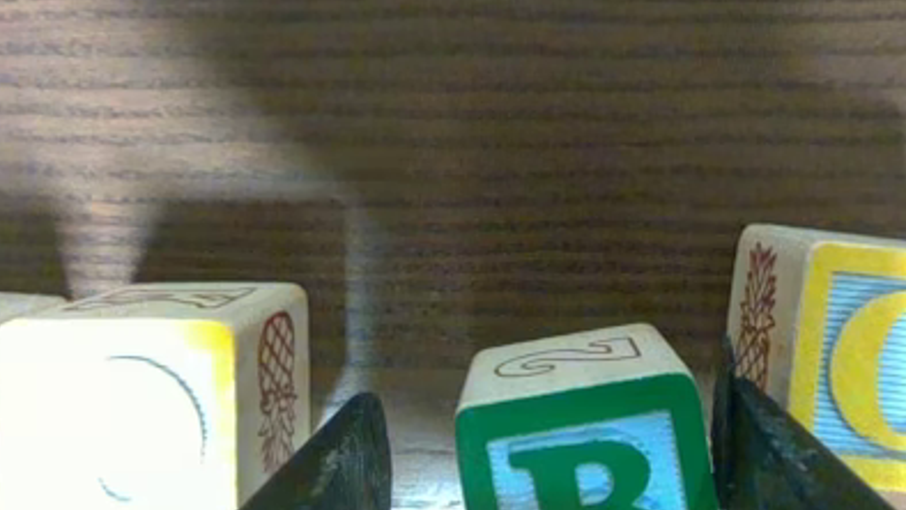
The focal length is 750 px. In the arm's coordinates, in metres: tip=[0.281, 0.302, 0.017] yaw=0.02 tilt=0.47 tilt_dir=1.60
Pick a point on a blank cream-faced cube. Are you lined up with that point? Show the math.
Blank cream-faced cube: at (150, 396)
Going straight down, the gripper lands at: (538, 458)
Error right in the picture ≈ -0.047 m
Error up in the picture ≈ 0.008 m
Picture right, in the arm's axes = (cos(yaw), sin(yaw)) = (cos(0.02), sin(0.02)) = (1.000, 0.020)
Picture up, in the arm's axes = (-sin(yaw), cos(yaw)) = (-0.020, 1.000)
Move = error right × picture right + error up × picture up = -0.047 × (1.000, 0.020) + 0.008 × (-0.020, 1.000) = (-0.047, 0.007) m
New position = tip + move = (0.281, 0.302) + (-0.047, 0.007) = (0.234, 0.309) m
Length of the move = √((-0.047)² + 0.007²) = 0.048 m
Lined up (within 0.02 m)? 0.048 ≥ 0.02, so no
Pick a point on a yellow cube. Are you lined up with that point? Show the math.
Yellow cube: at (881, 327)
Going straight down, the gripper lands at: (538, 458)
Error right in the picture ≈ 0.042 m
Error up in the picture ≈ 0.017 m
Picture right, in the arm's axes = (cos(yaw), sin(yaw)) = (cos(0.02), sin(0.02)) = (1.000, 0.020)
Picture up, in the arm's axes = (-sin(yaw), cos(yaw)) = (-0.020, 1.000)
Move = error right × picture right + error up × picture up = 0.042 × (1.000, 0.020) + 0.017 × (-0.020, 1.000) = (0.042, 0.018) m
New position = tip + move = (0.281, 0.302) + (0.042, 0.018) = (0.323, 0.320) m
Length of the move = √(0.042² + 0.018²) = 0.046 m
Lined up (within 0.02 m)? 0.046 ≥ 0.02, so no
